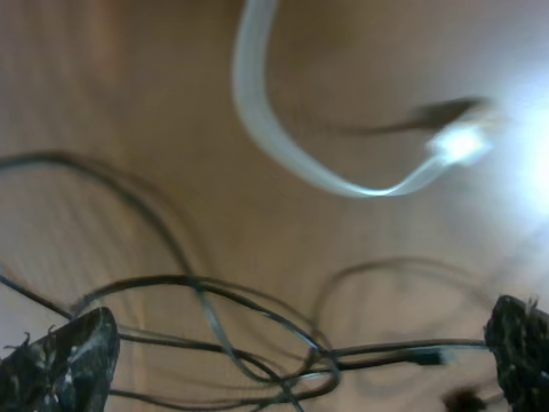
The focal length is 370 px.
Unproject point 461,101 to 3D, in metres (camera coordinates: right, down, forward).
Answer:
(0.078, -0.044, 0.151)

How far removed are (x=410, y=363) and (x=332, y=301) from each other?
0.263 feet

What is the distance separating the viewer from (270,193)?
0.206m

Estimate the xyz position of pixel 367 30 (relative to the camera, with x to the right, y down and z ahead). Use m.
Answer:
(0.037, -0.070, 0.145)

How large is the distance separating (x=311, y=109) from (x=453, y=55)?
0.062 metres

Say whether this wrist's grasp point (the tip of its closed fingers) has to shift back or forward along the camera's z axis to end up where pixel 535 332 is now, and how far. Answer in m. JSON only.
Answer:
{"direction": "back", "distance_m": 0.024}

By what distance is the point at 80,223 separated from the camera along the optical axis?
26.4cm

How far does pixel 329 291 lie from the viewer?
0.240 m

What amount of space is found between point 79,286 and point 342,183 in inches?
9.66

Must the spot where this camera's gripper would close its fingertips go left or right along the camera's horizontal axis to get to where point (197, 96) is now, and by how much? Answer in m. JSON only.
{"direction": "left", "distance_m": 0.042}

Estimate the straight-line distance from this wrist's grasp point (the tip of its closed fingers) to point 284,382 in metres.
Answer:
0.258

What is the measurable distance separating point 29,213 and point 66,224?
2.9cm

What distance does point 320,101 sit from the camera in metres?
0.167

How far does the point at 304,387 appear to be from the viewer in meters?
0.320

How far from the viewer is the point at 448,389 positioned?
270mm

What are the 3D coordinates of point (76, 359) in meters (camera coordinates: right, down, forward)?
(-0.043, 0.033, 0.082)

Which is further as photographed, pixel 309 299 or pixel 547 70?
pixel 309 299

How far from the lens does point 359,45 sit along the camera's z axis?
14.9 cm

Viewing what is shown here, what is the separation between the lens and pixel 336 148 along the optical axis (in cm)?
17.9

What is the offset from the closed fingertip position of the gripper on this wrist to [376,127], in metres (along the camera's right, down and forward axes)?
(0.042, -0.070, 0.073)

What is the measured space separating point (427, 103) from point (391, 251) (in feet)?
0.286

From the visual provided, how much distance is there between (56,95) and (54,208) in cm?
9.1

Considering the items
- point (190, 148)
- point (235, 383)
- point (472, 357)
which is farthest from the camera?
point (235, 383)

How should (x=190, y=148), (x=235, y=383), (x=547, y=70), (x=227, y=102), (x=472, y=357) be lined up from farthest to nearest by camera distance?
(x=235, y=383), (x=472, y=357), (x=190, y=148), (x=227, y=102), (x=547, y=70)

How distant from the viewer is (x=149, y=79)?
0.602 feet

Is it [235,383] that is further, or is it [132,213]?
[235,383]

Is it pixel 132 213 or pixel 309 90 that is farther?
pixel 132 213
